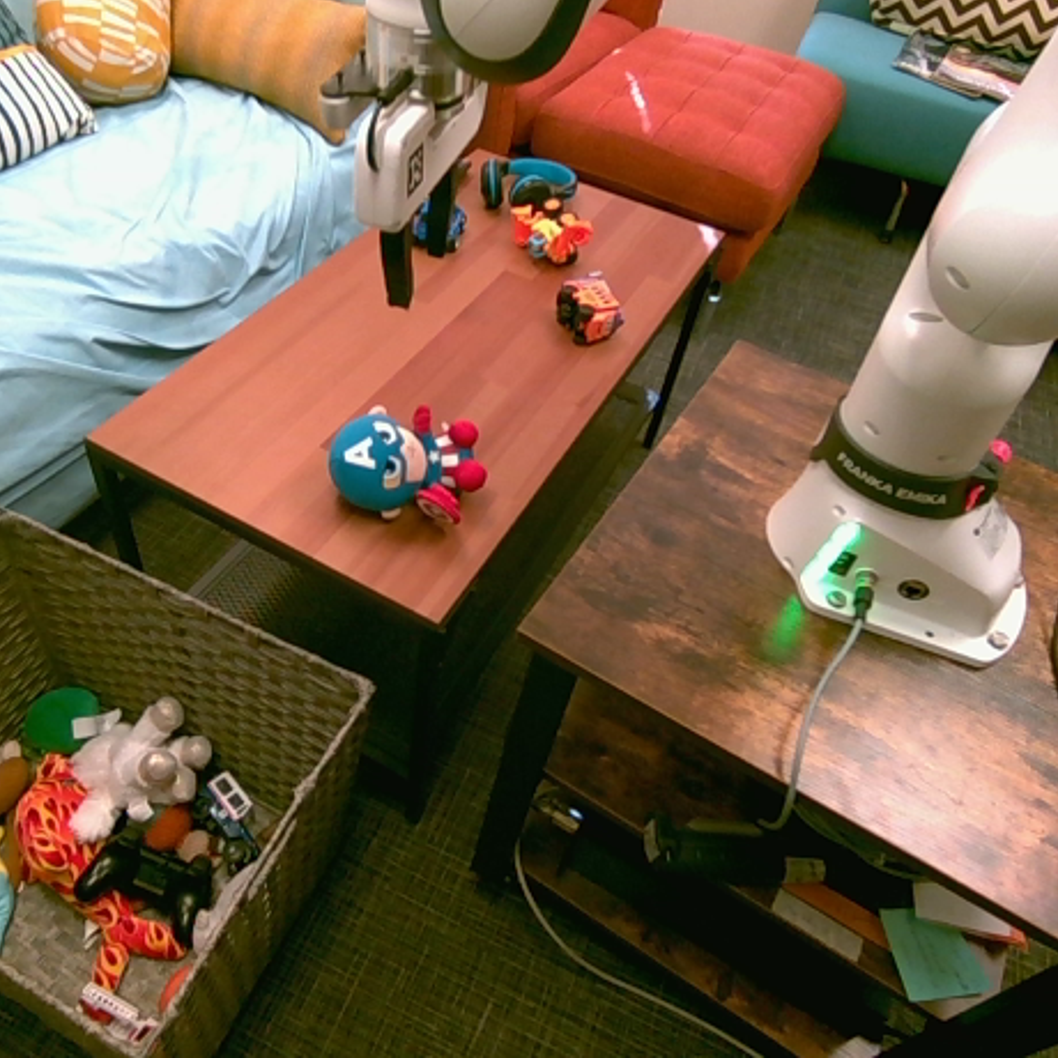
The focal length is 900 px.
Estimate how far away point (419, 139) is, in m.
0.657
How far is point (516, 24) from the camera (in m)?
0.500
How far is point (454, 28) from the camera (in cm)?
51.5
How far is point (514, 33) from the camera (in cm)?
50.5
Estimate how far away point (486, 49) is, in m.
0.516
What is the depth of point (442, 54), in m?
0.622
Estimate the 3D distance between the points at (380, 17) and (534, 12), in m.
0.170
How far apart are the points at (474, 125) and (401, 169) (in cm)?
16.6
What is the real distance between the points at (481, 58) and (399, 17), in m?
0.121
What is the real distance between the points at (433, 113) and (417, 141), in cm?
2.8
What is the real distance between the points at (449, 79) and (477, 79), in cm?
2.9
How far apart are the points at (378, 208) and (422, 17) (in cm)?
12.5
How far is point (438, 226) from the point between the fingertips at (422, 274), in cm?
4.7
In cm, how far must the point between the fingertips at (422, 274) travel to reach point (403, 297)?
5.0
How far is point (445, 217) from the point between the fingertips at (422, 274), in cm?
5.4
